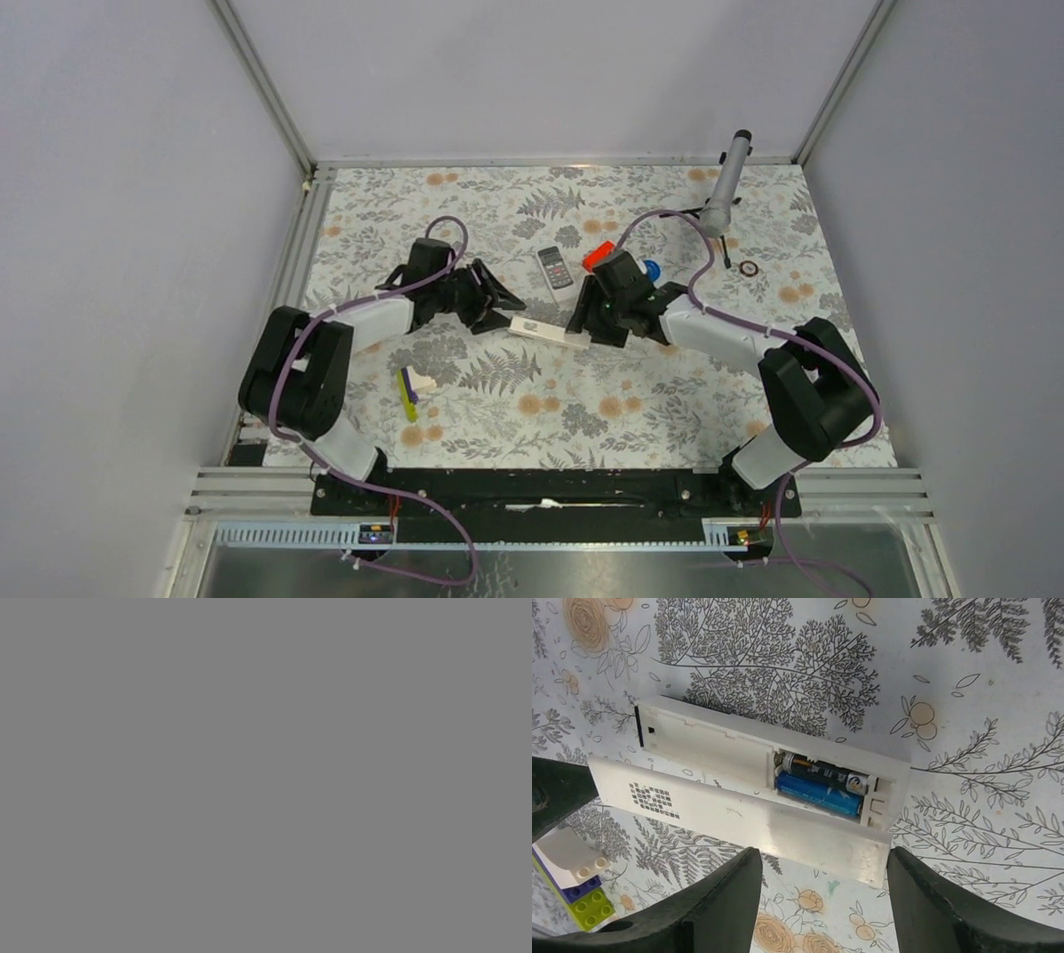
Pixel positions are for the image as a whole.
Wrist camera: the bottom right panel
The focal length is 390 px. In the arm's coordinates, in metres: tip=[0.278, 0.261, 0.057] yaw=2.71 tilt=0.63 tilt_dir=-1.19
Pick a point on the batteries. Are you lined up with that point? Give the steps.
Batteries: at (819, 786)
Where the gripper would land if it went straight down: (830, 849)
Error right in the image: about -0.019 m
Error up in the image: about 0.014 m
Image right, in the arm's axes = (cos(yaw), sin(yaw)) = (cos(2.71), sin(2.71)) = (-0.908, 0.418)
Image up, in the arm's axes = (-sin(yaw), cos(yaw)) = (-0.418, -0.908)
Move = error right * image right + error up * image up = -0.019 * (-0.908, 0.418) + 0.014 * (-0.418, -0.908) = (0.011, -0.021) m
Goal = tip + move = (0.278, 0.261) + (0.011, -0.021) = (0.289, 0.240) m
Length of the move = sqrt(0.011^2 + (-0.021)^2) = 0.024 m
Lined up (within 0.02 m)? 0.024 >= 0.02, so no
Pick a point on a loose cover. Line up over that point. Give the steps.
Loose cover: at (740, 818)
Where the gripper would land if it went straight down: (830, 849)
Error right in the image: about -0.041 m
Error up in the image: about 0.007 m
Image right, in the arm's axes = (cos(yaw), sin(yaw)) = (cos(2.71), sin(2.71)) = (-0.908, 0.418)
Image up, in the arm's axes = (-sin(yaw), cos(yaw)) = (-0.418, -0.908)
Move = error right * image right + error up * image up = -0.041 * (-0.908, 0.418) + 0.007 * (-0.418, -0.908) = (0.034, -0.023) m
Goal = tip + move = (0.278, 0.261) + (0.034, -0.023) = (0.312, 0.238) m
Length of the move = sqrt(0.034^2 + (-0.023)^2) = 0.041 m
Lined up before moving (within 0.02 m)? 0.041 >= 0.02, so no
